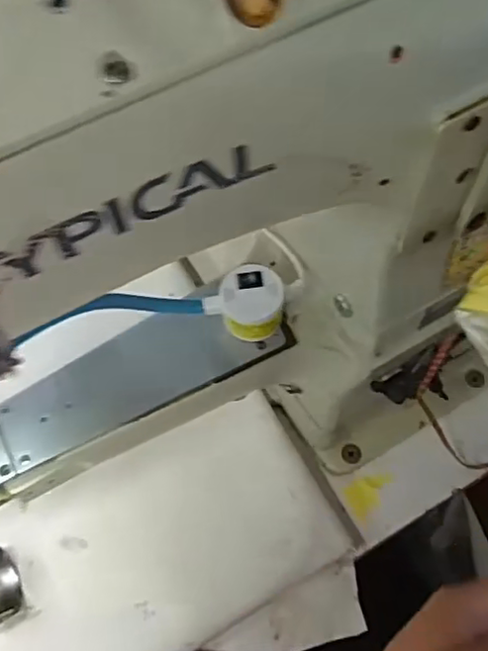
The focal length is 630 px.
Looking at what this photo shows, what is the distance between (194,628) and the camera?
1.437 ft

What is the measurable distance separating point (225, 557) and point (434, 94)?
0.361 m

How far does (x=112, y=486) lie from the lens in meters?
0.474

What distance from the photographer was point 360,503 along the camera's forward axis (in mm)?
499

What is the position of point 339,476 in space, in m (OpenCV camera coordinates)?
(0.074, 0.117, 0.493)

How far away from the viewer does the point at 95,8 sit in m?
0.158

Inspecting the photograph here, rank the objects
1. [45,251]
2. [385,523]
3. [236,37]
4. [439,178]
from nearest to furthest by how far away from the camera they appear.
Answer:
[236,37]
[45,251]
[439,178]
[385,523]

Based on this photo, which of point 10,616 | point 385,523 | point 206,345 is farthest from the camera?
point 385,523

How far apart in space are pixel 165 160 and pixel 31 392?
22.3cm

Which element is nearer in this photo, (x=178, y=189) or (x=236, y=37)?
(x=236, y=37)

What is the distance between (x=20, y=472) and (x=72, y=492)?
13.2 centimetres

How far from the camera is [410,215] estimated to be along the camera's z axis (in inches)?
9.78

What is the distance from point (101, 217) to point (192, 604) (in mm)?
341

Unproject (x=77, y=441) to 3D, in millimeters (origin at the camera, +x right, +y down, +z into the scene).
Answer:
(-94, 66, 360)

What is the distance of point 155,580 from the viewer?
17.72 inches

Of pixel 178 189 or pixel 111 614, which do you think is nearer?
pixel 178 189

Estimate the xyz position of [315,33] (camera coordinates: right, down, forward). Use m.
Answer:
(0.020, -0.084, 0.177)

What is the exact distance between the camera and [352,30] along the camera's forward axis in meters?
0.181

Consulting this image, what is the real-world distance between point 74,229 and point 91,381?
0.626ft

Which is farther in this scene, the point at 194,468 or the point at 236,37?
the point at 194,468

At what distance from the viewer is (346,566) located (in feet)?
1.519

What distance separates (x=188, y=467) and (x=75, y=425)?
0.461 feet

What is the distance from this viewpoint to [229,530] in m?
0.467
